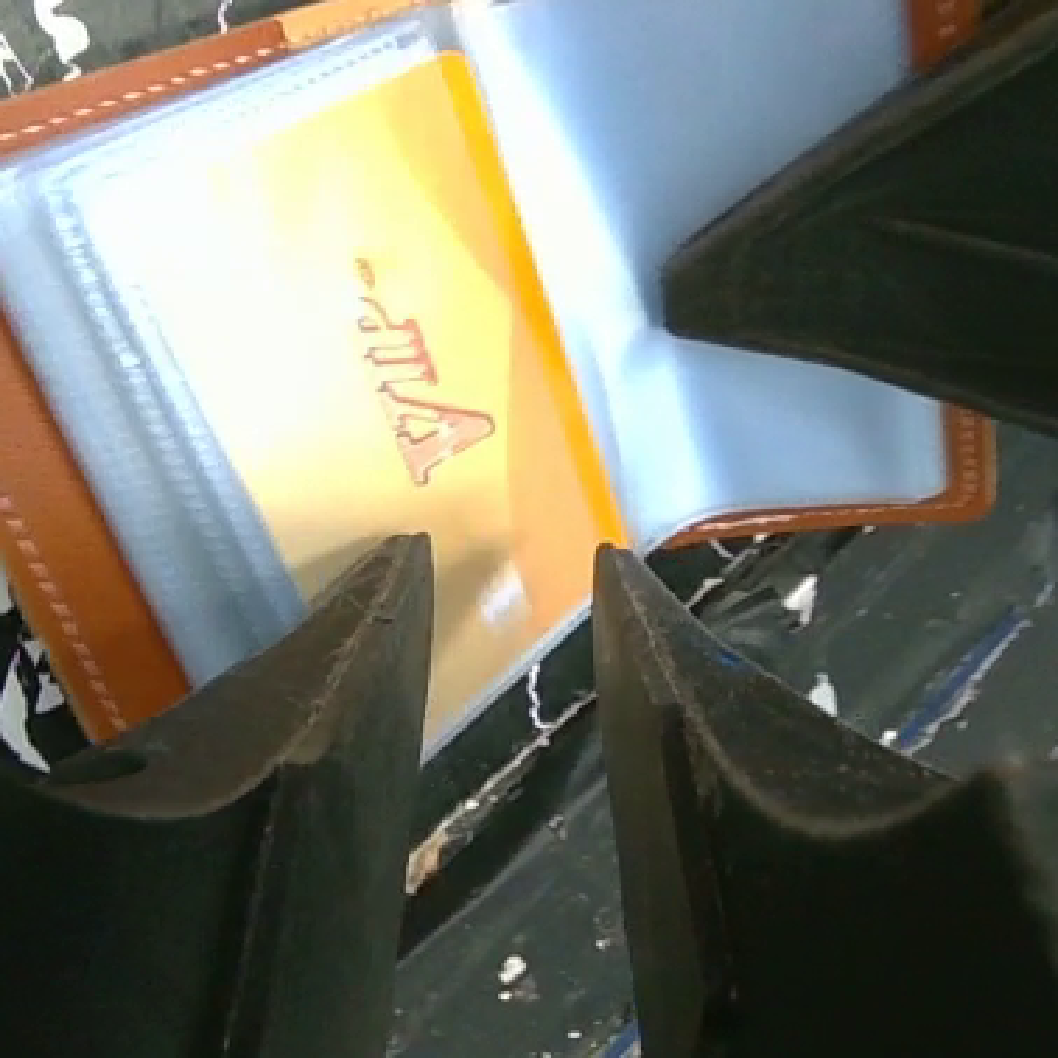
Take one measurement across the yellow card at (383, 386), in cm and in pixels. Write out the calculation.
Actual span ≈ 8.6 cm
Endpoints: (295, 124), (485, 689)
Span in the image = √((485 - 295)² + (689 - 124)²) = 596 px
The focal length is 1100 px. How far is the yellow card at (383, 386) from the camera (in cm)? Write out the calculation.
Depth = focal length · actual span / span in the image = 1100 · 8.6 / 596 = 15.9 cm
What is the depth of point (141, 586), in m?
0.138
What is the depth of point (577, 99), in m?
0.163
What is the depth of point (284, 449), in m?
0.144
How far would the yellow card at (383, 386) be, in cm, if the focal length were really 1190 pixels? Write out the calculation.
Depth = focal length · actual span / span in the image = 1190 · 8.6 / 596 = 17.2 cm
